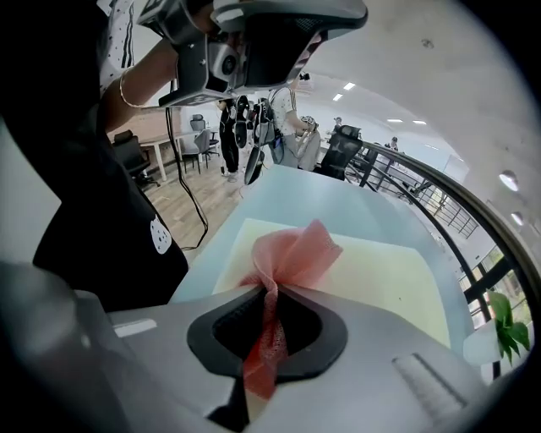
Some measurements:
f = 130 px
* **depth to the spot at pixel [383, 200]:** 0.5 m
* **the spot at pixel [172, 156] depth (from camera):** 2.6 m
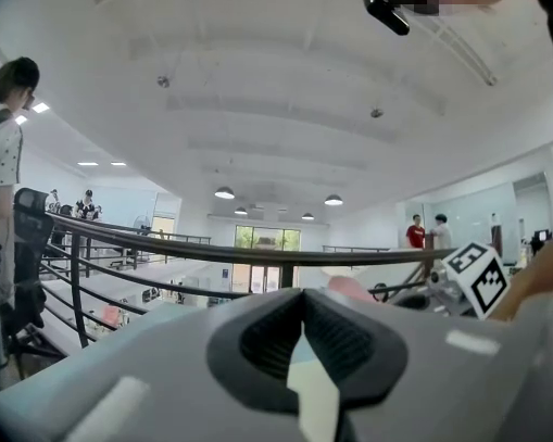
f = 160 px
* **depth to the spot at pixel [167, 276]:** 4.0 m
* **the spot at pixel [180, 92] depth (from camera):** 2.6 m
